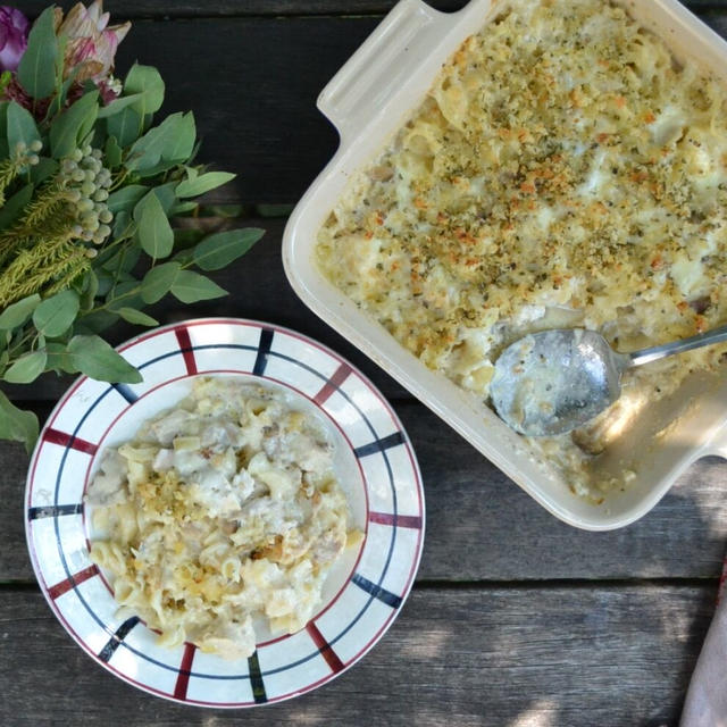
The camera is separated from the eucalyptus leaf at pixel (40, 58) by 63 centimetres.
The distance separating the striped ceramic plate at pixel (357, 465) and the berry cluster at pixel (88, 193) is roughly 25 centimetres.
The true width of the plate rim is 23 centimetres.
